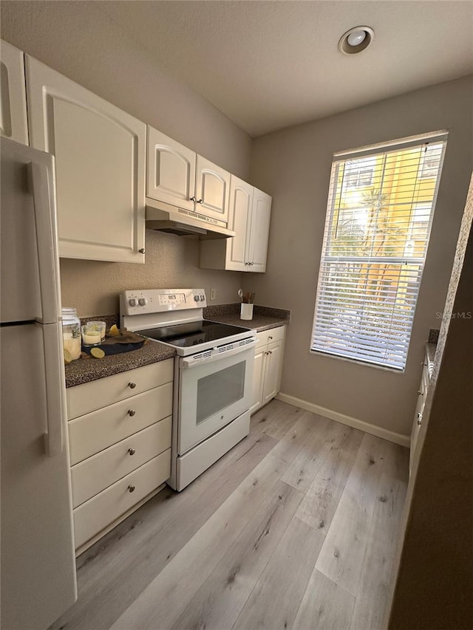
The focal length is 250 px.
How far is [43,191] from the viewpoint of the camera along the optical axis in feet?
2.29

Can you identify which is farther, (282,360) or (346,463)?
(282,360)

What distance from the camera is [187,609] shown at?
1043mm

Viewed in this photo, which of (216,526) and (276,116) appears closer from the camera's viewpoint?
(216,526)

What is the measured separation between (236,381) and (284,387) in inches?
41.2

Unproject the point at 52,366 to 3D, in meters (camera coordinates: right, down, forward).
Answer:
(-0.57, 0.16, 0.78)

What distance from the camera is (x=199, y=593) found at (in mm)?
1098

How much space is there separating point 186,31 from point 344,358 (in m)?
2.64

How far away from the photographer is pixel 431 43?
4.93ft

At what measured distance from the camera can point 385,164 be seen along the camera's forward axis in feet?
6.75

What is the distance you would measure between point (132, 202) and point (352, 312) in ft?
6.39

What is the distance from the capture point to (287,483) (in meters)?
1.70

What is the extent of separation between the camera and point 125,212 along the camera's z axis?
144 centimetres

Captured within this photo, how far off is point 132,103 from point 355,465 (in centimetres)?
299

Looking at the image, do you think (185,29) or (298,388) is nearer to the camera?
(185,29)

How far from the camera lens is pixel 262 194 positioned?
8.24ft

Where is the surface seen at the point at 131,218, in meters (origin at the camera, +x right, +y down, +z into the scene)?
(-0.61, -0.56, 1.47)

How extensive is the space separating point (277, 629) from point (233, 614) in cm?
18

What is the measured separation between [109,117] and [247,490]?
2.28m

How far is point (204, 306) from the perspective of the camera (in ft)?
7.64

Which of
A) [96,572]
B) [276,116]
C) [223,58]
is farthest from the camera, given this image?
[276,116]

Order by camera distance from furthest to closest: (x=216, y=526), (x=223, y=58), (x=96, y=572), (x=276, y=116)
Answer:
1. (x=276, y=116)
2. (x=223, y=58)
3. (x=216, y=526)
4. (x=96, y=572)

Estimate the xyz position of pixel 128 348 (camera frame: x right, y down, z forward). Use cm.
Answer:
(-59, 18, 138)
